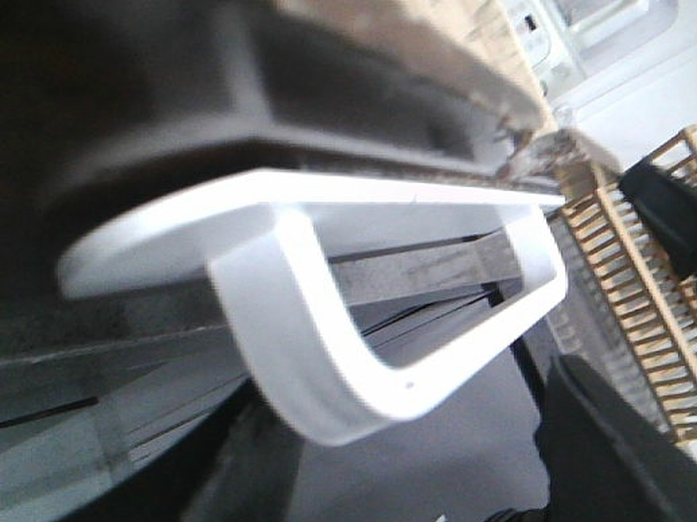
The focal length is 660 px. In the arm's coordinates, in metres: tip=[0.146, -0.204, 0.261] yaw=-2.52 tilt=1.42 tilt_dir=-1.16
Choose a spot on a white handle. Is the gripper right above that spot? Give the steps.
White handle: pixel (315, 367)
Spot straight below the gripper: (429, 398)
Error right in the image ~ -0.031 m
Error up in the image ~ -0.018 m (measured parallel to the ground, though from here the point appears above the landing spot)
Image right, in the arm's axes = (cos(yaw), sin(yaw)) = (cos(-2.52), sin(-2.52)) = (-0.813, -0.582)
Image up, in the arm's axes = (-sin(yaw), cos(yaw)) = (0.582, -0.813)
Move = error right * image right + error up * image up = -0.031 * (-0.813, -0.582) + (-0.018) * (0.582, -0.813) = (0.015, 0.033) m
New position = tip + move = (0.146, -0.204) + (0.015, 0.033) = (0.161, -0.171) m
Distance to move = sqrt(0.015**2 + 0.033**2) = 0.036 m
Lined up (within 0.02 m)? 0.036 >= 0.02, so no
